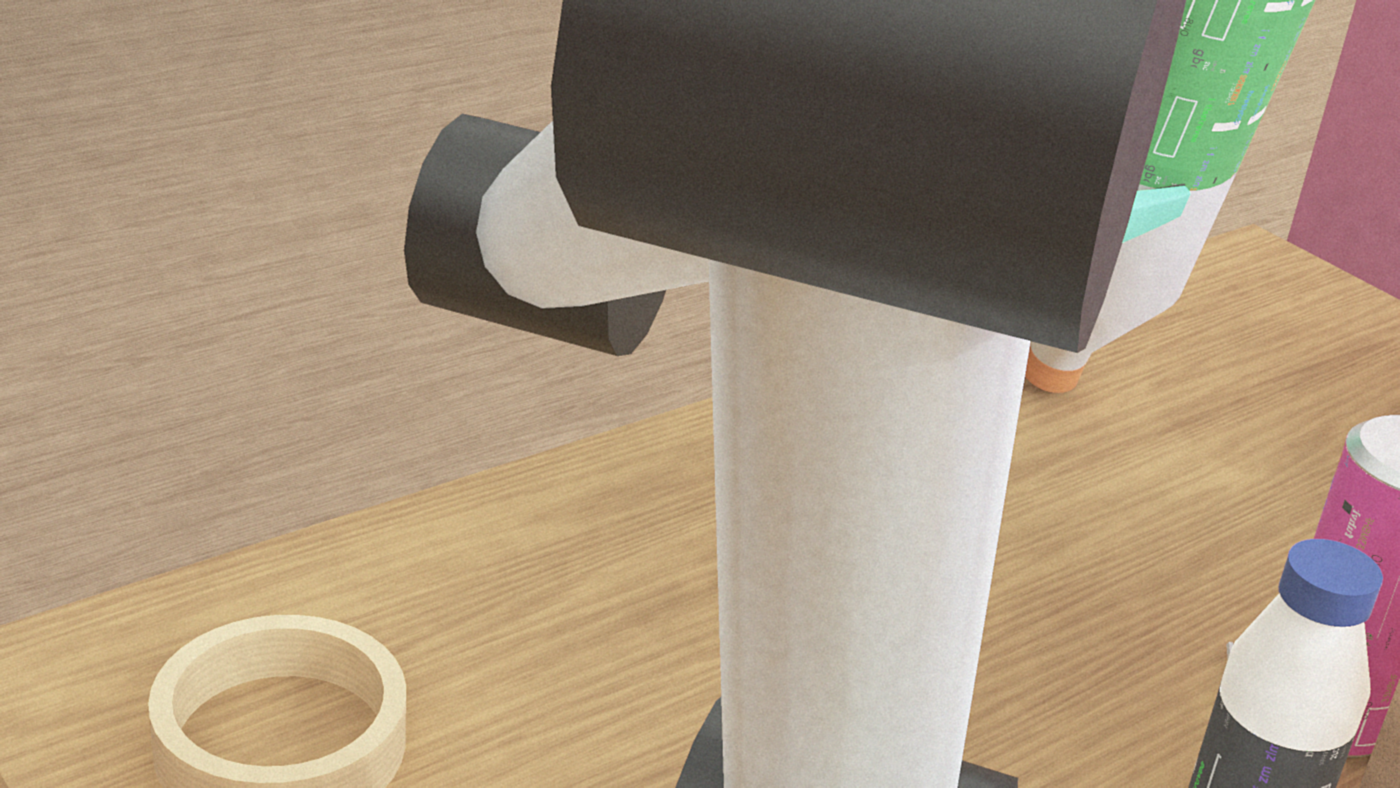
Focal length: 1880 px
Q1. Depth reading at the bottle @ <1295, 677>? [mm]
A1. about 612 mm

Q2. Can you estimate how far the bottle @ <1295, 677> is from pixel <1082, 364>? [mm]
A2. about 360 mm

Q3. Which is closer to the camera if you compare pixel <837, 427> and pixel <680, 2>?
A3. pixel <680, 2>

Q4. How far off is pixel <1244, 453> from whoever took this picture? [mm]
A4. about 941 mm

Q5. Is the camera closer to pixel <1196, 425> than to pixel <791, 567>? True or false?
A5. false

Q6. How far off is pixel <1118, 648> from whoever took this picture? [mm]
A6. about 799 mm

